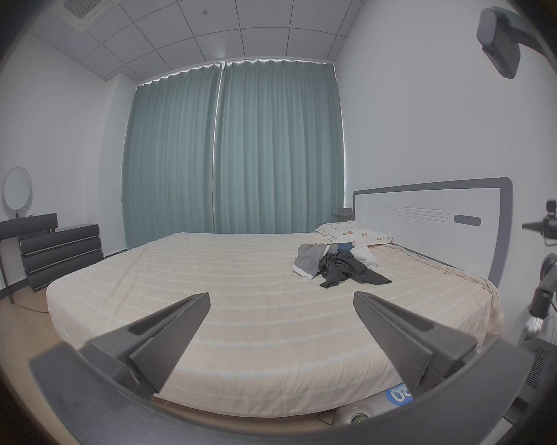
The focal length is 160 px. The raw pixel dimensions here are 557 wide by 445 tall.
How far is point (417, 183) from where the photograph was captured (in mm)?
773

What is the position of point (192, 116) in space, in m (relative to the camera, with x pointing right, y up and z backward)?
(-1.197, 1.462, -1.738)

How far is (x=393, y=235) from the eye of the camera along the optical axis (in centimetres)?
101.3

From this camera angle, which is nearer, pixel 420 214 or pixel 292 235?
pixel 420 214

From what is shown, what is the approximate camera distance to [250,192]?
6.344 feet

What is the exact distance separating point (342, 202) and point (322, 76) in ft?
6.321

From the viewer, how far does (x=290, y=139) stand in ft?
6.093

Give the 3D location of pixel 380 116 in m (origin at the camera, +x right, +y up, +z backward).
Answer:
(0.888, 0.922, -1.050)

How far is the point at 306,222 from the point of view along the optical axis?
2.031 meters

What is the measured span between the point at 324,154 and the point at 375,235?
1.301 meters

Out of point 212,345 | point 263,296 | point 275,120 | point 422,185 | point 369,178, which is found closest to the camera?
point 212,345

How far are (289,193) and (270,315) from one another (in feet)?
5.440

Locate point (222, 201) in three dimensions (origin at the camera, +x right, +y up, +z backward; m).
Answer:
(-0.719, 0.263, -1.935)

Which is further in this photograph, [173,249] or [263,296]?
[173,249]

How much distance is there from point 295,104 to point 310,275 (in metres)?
2.133

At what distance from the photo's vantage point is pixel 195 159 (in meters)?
1.835

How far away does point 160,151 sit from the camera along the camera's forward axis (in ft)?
5.862

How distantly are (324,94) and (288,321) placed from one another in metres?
2.578

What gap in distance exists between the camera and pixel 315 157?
1.910 metres

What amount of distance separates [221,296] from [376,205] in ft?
4.440

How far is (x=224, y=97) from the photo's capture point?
5.651 feet

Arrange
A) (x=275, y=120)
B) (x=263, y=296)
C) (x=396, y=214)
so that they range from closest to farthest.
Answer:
(x=263, y=296) < (x=396, y=214) < (x=275, y=120)

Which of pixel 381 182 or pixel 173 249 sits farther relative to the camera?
pixel 381 182
